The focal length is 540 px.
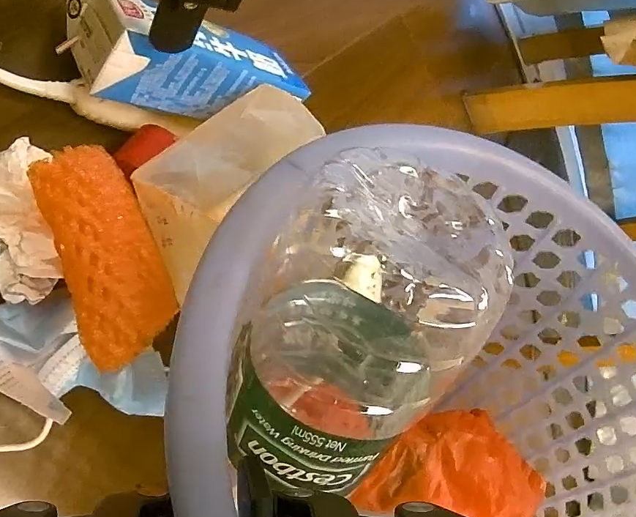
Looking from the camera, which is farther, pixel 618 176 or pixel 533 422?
pixel 618 176

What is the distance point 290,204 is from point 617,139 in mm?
972

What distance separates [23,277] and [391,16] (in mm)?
440

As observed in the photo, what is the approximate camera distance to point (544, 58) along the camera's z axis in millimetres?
842

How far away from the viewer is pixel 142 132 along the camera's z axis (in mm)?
249

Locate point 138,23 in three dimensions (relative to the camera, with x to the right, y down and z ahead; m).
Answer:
(-0.075, -0.109, 0.221)

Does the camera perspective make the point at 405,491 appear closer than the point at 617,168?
Yes

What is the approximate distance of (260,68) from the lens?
275 millimetres

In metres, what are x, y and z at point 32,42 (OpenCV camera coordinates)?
(-0.133, -0.111, 0.227)

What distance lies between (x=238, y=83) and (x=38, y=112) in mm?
101

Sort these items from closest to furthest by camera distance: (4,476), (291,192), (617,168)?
(291,192) → (4,476) → (617,168)

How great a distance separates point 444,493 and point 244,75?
0.744 feet

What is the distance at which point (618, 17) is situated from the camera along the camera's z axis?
58.3 centimetres

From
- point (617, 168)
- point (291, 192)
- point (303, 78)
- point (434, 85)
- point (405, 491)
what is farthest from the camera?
point (617, 168)

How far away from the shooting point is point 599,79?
1.710 feet

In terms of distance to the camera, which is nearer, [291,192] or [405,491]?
[291,192]

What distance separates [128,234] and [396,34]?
40.7cm

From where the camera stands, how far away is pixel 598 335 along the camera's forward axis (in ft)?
0.69

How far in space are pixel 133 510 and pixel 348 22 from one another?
443 mm

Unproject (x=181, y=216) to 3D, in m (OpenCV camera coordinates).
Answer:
(-0.055, -0.018, 0.217)

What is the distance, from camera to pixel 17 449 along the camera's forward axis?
202 mm

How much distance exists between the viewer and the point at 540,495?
24.7 cm

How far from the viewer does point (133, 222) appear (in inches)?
8.13
